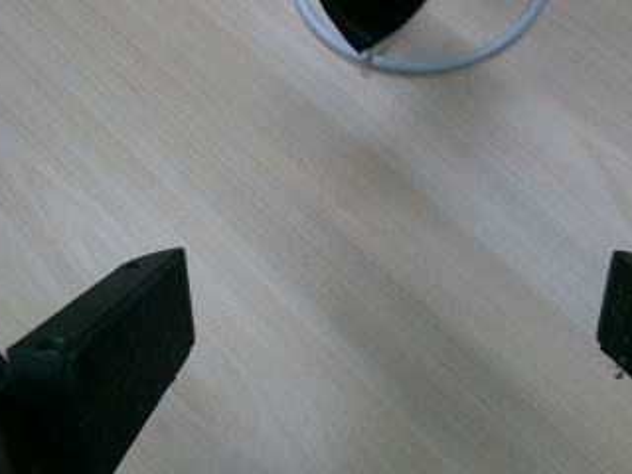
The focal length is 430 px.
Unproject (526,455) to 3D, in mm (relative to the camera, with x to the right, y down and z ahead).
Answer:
(86, 89, 167)

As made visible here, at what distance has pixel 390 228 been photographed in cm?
19.5

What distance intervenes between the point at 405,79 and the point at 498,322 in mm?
124

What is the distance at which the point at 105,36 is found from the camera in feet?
0.793

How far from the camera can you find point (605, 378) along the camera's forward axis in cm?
16.8

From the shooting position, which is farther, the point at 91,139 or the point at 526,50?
the point at 91,139

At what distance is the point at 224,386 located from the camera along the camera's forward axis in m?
0.191

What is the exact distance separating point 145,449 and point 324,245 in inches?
4.59

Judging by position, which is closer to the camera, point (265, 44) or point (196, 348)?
point (196, 348)

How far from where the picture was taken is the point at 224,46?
229mm

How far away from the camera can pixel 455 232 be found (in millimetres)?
190

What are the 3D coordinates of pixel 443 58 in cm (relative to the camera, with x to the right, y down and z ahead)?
(6.4, -8.9, 20.8)

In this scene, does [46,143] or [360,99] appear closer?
[360,99]

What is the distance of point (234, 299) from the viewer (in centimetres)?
19.9

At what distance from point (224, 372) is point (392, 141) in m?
0.131

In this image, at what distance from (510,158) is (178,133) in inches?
6.39

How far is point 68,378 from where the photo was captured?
2.39 inches
